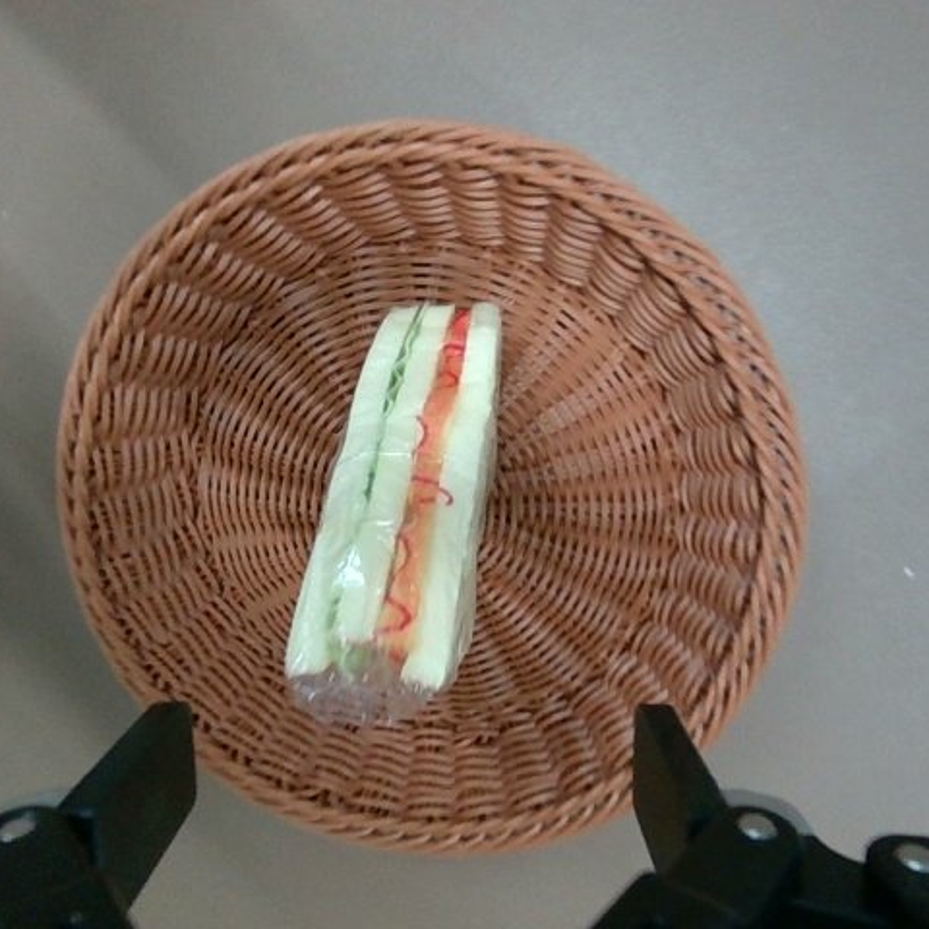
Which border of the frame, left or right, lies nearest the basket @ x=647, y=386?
right

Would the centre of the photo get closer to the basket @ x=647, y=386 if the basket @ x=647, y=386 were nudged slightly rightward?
no

